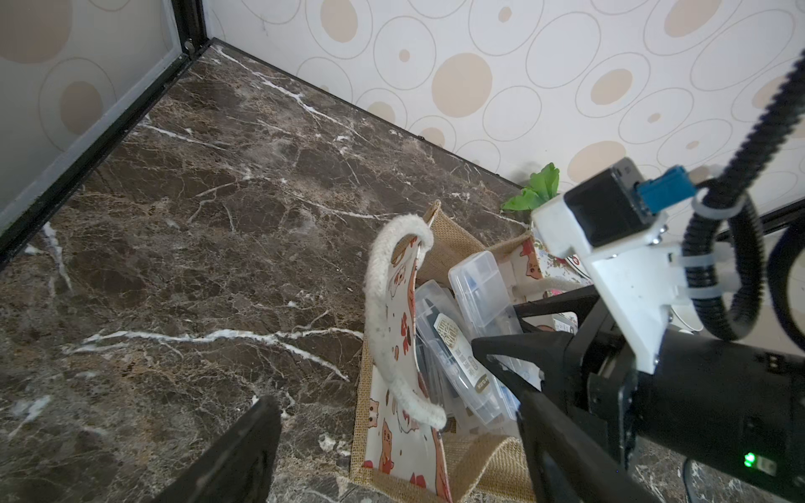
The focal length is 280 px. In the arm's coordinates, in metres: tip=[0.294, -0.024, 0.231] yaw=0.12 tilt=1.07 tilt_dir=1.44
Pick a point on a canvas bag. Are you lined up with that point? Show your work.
Canvas bag: at (398, 447)
Going straight down, the gripper lands at: (302, 427)
Offset right in the picture ≈ 0.068 m
Offset up in the picture ≈ -0.015 m
Picture right, in the arm's axes = (cos(yaw), sin(yaw)) = (cos(0.12), sin(0.12)) = (0.993, 0.120)
Picture up, in the arm's axes = (-sin(yaw), cos(yaw)) = (-0.120, 0.993)
Move = offset right · picture right + offset up · picture up = 0.068 · (0.993, 0.120) + (-0.015) · (-0.120, 0.993) = (0.069, -0.007) m
New position = tip + move = (0.294, -0.024) + (0.069, -0.007) = (0.363, -0.031) m
Distance to move = √(0.069² + (-0.007)²) = 0.069 m
Lined up (within 0.02 m)? 0.069 ≥ 0.02, so no
